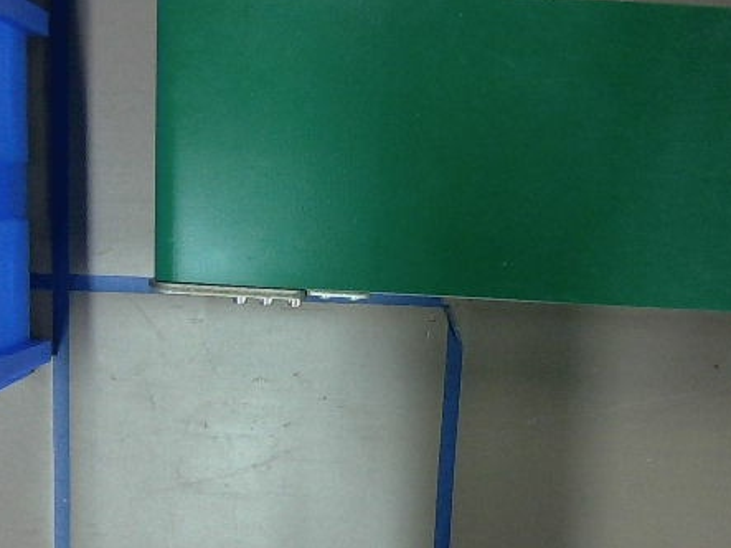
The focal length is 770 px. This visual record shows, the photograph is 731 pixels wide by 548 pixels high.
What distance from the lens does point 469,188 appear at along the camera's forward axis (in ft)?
1.262

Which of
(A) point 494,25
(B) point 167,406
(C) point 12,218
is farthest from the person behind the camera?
(B) point 167,406

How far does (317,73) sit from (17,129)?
0.180 m

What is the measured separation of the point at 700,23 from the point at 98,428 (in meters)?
0.404

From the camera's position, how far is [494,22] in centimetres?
37.8

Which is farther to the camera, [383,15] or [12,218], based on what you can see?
[12,218]

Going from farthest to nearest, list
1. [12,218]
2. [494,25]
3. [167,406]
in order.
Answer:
[167,406] > [12,218] > [494,25]

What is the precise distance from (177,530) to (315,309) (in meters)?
0.165

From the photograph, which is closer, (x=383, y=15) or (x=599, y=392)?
(x=383, y=15)

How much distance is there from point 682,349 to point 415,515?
193 millimetres

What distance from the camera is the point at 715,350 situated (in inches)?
17.99

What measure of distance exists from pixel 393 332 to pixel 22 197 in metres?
0.229

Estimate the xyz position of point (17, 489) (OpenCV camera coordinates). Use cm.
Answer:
(-21.7, 13.4, 47.6)

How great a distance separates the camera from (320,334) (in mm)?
463

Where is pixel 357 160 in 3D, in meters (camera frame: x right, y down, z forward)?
(-0.004, -0.056, 0.386)

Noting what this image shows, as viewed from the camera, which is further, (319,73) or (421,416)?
(421,416)

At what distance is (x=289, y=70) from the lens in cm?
38.3

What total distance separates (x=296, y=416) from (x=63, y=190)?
0.631 feet

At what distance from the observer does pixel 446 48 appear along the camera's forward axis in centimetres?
38.0

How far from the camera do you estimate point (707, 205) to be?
0.381 metres

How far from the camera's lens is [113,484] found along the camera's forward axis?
1.555ft

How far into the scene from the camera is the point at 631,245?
0.383 meters

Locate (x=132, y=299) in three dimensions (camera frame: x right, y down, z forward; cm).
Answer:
(-14.0, 1.6, 46.4)
